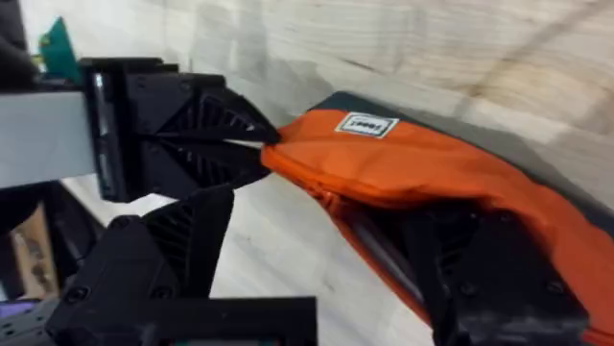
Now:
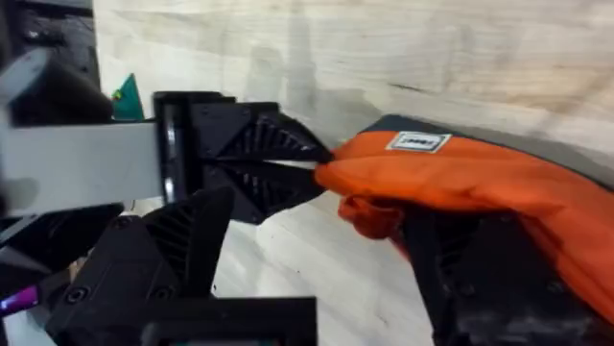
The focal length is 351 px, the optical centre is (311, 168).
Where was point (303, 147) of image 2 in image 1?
[249, 127]
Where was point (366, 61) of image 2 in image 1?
[320, 33]
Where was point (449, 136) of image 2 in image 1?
[396, 121]
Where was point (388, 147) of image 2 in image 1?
[337, 129]
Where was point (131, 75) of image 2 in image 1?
[61, 18]
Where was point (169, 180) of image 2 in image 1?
[103, 156]
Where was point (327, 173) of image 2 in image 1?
[274, 157]
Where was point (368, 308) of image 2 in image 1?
[315, 275]
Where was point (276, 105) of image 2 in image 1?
[222, 78]
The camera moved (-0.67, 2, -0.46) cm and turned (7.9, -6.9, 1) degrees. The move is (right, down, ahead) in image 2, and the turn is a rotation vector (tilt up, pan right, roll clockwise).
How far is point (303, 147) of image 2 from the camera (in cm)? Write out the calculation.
Match in image 1: (249, 127)
Lens distortion: small
With the camera's turn undone = (249, 127) rotated by (-7.9, 6.9, -1) degrees = (292, 177)
Parallax in y = 177 - 147 = 30 px
Pixels from centre = 177 - 168 = 9 px
Depth = (focal length · move down - pixels from centre · move ahead) / parallax = (351 · 2 - 9 · (-0.46)) / 30 = (702 - (-4.14)) / 30 = 706.14 / 30 = 23.5 cm
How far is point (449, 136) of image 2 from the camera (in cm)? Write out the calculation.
Match in image 1: (396, 121)
Lens distortion: small
With the camera's turn undone = (396, 121) rotated by (-7.9, 6.9, -1) degrees = (441, 167)
Parallax in y = 167 - 136 = 31 px
Pixels from centre = 167 - 168 = -1 px
Depth = (focal length · move down - pixels from centre · move ahead) / parallax = (351 · 2 - (-1) · (-0.46)) / 31 = (702 - 0.46) / 31 = 701.54 / 31 = 22.6 cm
